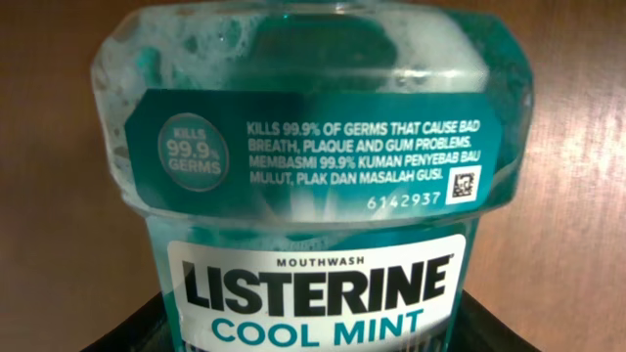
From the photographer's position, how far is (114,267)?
7.97 inches

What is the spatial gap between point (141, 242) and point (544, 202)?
0.796ft

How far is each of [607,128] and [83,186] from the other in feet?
1.026

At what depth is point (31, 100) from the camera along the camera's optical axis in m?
0.203

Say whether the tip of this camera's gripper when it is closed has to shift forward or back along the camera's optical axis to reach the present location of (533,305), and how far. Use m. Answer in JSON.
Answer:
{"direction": "forward", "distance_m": 0.087}

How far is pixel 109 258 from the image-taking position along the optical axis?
203 millimetres

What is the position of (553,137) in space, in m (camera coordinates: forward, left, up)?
(0.176, -0.136, 0.021)

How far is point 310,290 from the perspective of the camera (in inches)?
2.14

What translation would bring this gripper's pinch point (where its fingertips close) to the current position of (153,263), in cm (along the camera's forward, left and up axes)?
(10.6, 10.0, -2.2)

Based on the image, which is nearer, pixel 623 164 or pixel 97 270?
pixel 623 164

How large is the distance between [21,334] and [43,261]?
0.053 m

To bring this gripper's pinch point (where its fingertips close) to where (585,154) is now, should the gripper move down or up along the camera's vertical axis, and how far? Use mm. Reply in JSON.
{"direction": "up", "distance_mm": 46}

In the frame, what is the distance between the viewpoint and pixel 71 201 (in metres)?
0.203

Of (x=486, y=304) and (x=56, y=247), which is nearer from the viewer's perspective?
(x=486, y=304)

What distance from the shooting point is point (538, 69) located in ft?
0.573

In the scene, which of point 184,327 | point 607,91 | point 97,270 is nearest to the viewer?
point 184,327

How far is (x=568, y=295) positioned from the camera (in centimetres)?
18.0

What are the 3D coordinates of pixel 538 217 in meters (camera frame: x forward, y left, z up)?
(0.179, -0.130, -0.024)

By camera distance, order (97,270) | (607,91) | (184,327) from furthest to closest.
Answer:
(97,270)
(607,91)
(184,327)

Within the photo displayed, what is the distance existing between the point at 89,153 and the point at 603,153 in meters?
0.304

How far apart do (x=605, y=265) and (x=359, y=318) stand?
200 millimetres

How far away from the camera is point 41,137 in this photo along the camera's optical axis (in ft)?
0.667

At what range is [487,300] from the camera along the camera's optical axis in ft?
0.603

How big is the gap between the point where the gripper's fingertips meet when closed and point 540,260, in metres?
0.158

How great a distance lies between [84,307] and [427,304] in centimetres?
23.3

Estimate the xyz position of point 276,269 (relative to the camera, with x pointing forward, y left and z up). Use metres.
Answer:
(0.054, 0.006, -0.016)
